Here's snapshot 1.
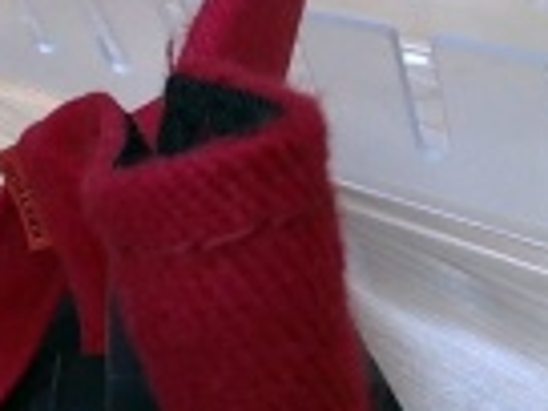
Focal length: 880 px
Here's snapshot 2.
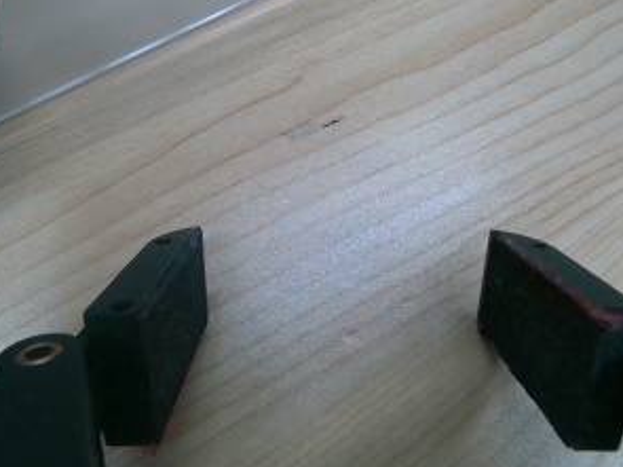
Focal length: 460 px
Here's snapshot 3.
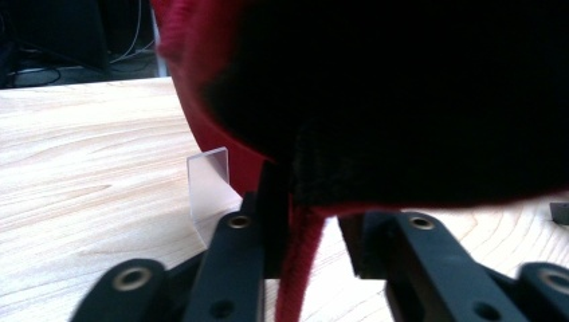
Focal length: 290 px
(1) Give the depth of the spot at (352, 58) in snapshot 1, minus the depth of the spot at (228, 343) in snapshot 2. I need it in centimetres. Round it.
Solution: 11 centimeters
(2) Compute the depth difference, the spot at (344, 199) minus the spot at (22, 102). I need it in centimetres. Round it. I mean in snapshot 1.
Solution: approximately -7 centimeters
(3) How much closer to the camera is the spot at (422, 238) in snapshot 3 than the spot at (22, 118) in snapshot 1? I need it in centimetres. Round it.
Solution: 28 centimeters
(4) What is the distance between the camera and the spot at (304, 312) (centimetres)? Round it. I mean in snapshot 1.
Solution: approximately 7 centimeters
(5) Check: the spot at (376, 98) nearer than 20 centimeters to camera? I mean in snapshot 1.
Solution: no
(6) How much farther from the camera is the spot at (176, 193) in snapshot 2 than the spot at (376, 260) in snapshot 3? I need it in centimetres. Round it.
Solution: 8 centimeters
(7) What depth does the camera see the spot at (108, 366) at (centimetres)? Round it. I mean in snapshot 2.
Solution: approximately 7 centimeters
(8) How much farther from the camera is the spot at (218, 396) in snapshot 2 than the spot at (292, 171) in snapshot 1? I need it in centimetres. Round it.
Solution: 6 centimeters
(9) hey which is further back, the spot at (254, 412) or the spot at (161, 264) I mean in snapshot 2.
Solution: the spot at (254, 412)
